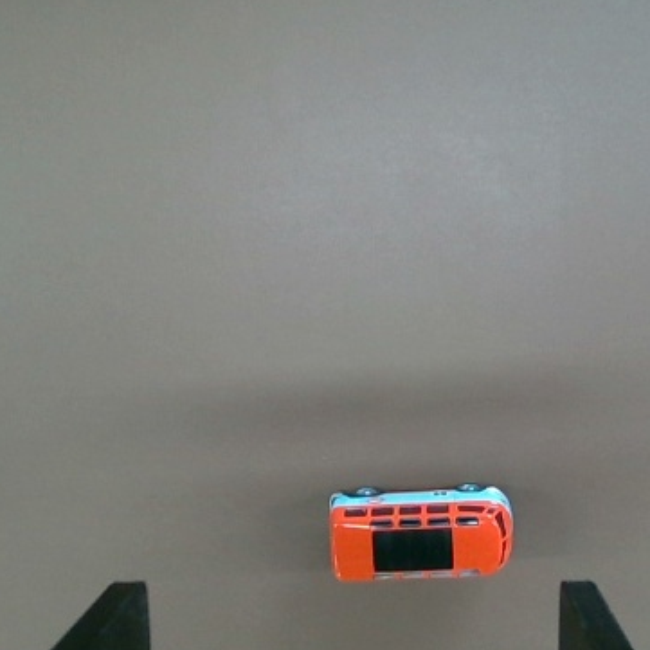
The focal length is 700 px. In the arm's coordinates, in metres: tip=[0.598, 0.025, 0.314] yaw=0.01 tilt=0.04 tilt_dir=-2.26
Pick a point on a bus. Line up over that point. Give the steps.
Bus: at (422, 537)
Spot straight below the gripper: (398, 366)
Error right in the picture ≈ 0.016 m
Error up in the picture ≈ -0.098 m
Picture right, in the arm's axes = (cos(yaw), sin(yaw)) = (cos(0.01), sin(0.01)) = (1.000, 0.010)
Picture up, in the arm's axes = (-sin(yaw), cos(yaw)) = (-0.010, 1.000)
Move = error right × picture right + error up × picture up = 0.016 × (1.000, 0.010) + (-0.098) × (-0.010, 1.000) = (0.017, -0.098) m
Goal = tip + move = (0.598, 0.025) + (0.017, -0.098) = (0.615, -0.073) m
Length of the move = √(0.017² + (-0.098)²) = 0.099 m
Already lined up (within 0.02 m)? 0.099 ≥ 0.02, so no
